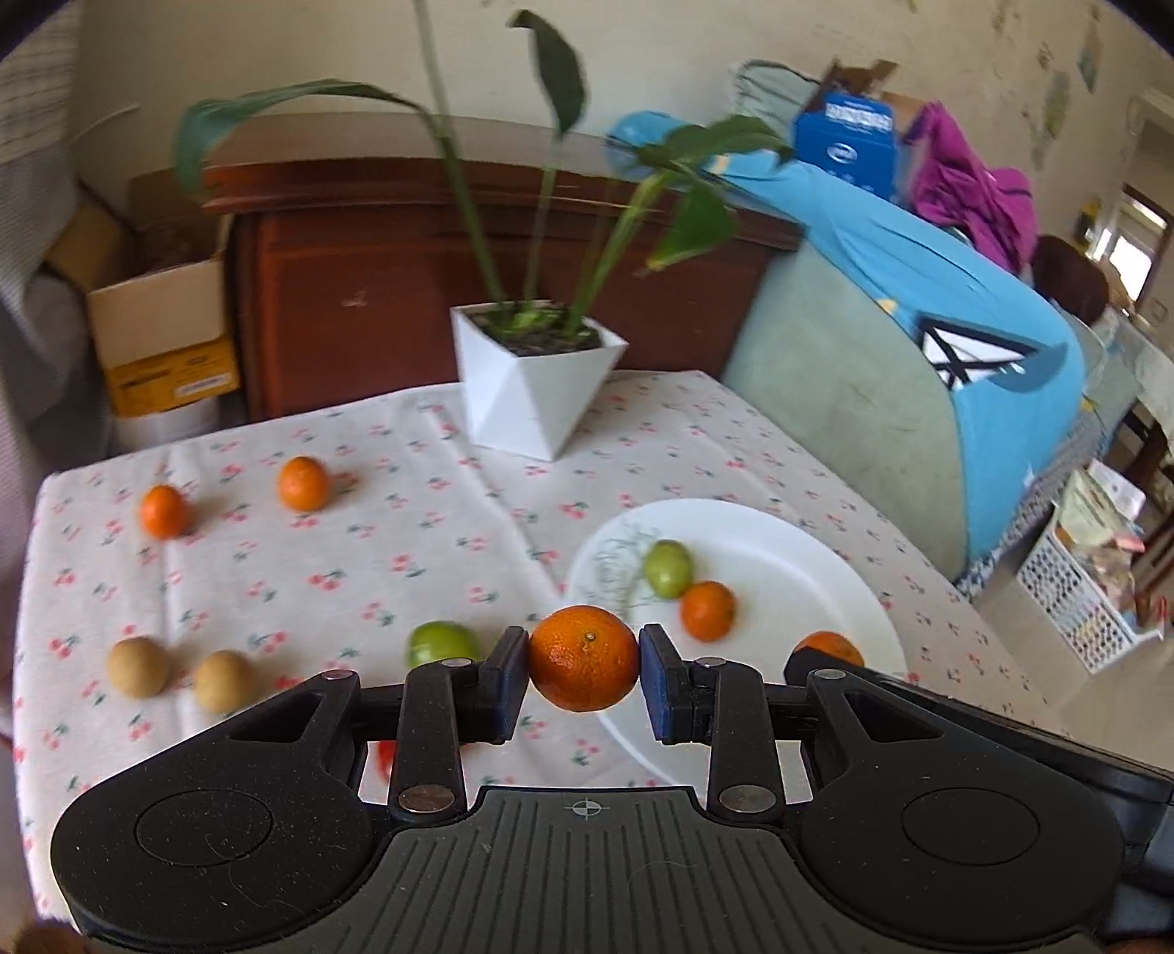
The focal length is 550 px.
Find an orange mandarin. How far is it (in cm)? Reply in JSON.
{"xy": [585, 652], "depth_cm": 13.0}
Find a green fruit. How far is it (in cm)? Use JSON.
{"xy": [439, 643], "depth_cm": 21.8}
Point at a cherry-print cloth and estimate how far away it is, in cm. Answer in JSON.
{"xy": [456, 529], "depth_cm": 30.4}
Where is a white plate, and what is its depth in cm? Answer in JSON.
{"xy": [799, 557], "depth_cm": 33.9}
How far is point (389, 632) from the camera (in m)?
0.244
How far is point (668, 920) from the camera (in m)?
0.041
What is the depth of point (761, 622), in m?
0.300
